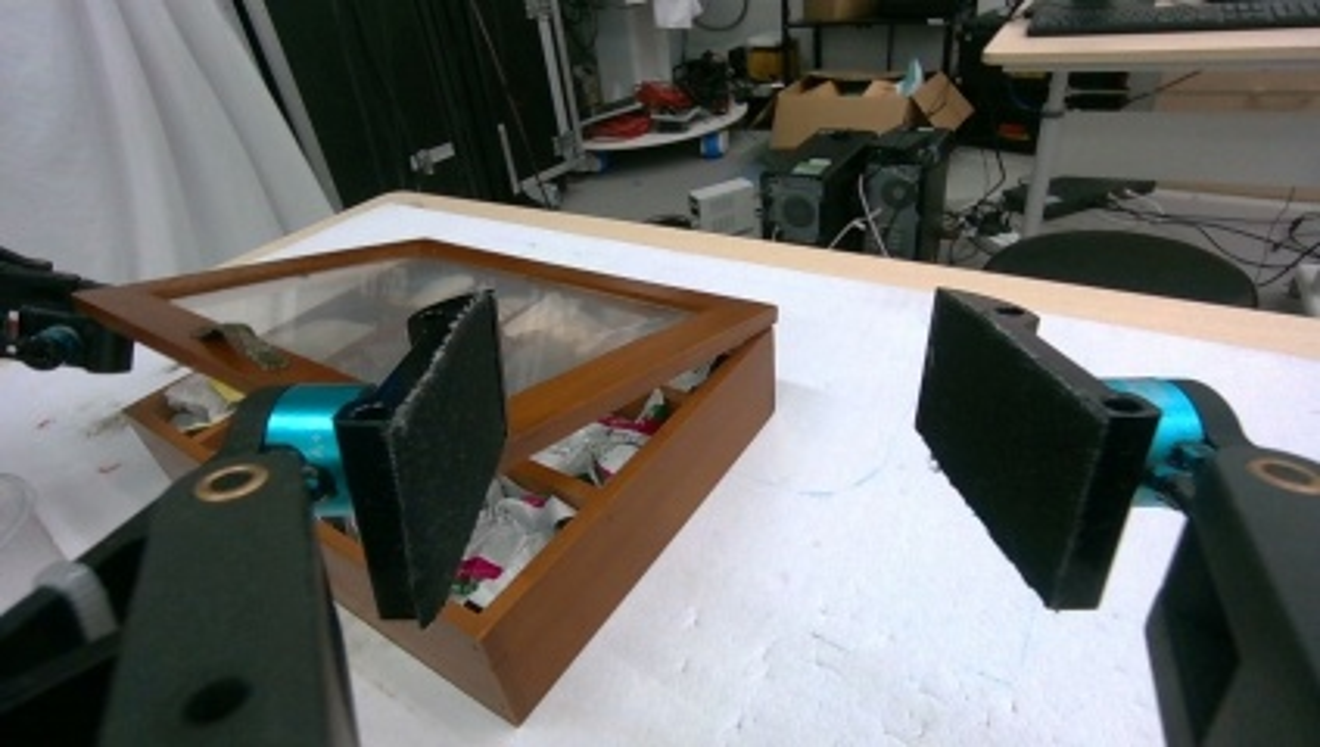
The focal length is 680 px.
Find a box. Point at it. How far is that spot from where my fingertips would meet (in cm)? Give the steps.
Where the fingertips would meet: at (713, 412), depth ≈ 11.2 cm
Box: at (832, 101), depth ≈ 241.9 cm
Forward = object depth - fingertip depth = 241.9 - 11.2 = 230.7 cm
Right of the fingertips ≈ 61.2 cm
Down from the fingertips ≈ -98.0 cm
Total distance = √(forward² + right² + down²) = √(230.7² + 61.2² + (-98.0)²) = 258.0 cm
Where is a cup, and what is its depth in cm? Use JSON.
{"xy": [35, 543], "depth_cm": 21.0}
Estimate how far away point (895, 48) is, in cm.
290.5
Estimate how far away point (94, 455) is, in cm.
39.0
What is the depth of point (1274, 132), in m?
1.373
